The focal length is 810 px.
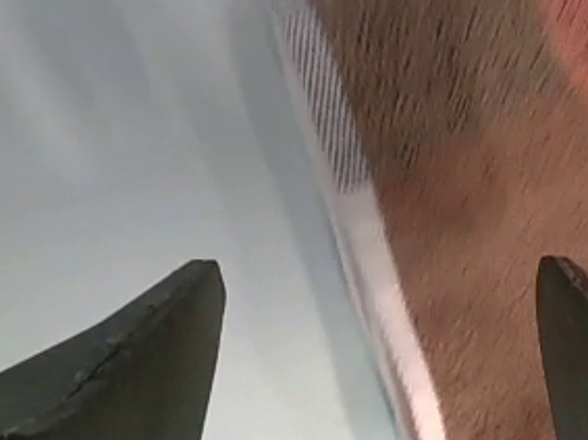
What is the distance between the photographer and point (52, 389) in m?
0.09

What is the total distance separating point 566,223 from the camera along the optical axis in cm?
17.4

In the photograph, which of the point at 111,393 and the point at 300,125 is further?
the point at 300,125

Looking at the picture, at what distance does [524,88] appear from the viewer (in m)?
0.16

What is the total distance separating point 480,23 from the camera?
153 millimetres

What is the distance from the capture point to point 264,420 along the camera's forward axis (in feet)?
0.68

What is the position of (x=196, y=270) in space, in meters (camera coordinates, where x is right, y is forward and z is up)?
(-0.016, 0.138, -0.008)

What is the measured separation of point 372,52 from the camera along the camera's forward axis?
0.503 feet

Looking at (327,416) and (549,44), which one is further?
(327,416)

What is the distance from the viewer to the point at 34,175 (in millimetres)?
173

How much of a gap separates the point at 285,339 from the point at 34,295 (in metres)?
0.06

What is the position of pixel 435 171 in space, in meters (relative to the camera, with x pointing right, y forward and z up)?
(0.028, 0.161, 0.010)

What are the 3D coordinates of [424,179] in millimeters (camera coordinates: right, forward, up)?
(26, 162, 8)

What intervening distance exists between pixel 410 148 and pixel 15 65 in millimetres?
80

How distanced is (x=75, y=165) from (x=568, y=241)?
0.11 m

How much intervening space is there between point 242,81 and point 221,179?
2.2 cm

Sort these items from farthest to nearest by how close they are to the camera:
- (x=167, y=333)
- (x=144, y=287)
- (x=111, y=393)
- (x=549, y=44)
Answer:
(x=144, y=287)
(x=549, y=44)
(x=167, y=333)
(x=111, y=393)

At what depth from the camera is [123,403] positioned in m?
0.10

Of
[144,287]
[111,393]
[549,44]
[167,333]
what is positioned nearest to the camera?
[111,393]

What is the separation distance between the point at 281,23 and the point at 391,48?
0.079 ft

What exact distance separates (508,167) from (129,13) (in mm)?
83

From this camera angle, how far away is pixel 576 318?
4.69 inches

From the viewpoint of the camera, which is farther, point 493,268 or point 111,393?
point 493,268
